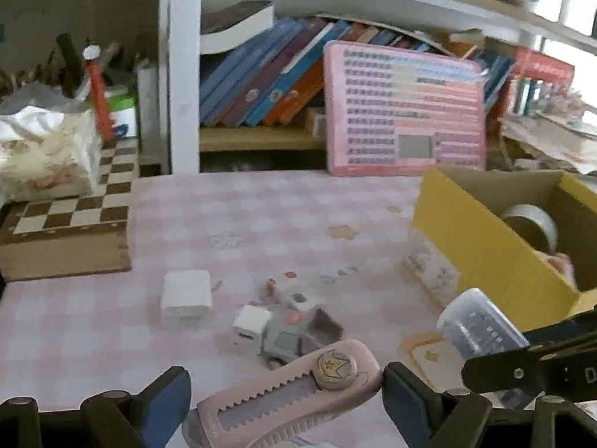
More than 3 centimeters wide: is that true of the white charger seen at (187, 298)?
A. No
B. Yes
B
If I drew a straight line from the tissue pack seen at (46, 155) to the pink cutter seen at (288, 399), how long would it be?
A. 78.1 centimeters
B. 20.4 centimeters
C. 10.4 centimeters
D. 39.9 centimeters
D
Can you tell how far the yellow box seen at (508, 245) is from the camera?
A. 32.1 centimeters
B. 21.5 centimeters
A
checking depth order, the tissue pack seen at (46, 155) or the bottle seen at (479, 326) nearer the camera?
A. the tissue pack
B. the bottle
B
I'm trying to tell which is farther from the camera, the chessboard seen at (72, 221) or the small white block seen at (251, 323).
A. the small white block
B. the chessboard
B
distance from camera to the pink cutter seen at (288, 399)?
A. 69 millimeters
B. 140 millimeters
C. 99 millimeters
B
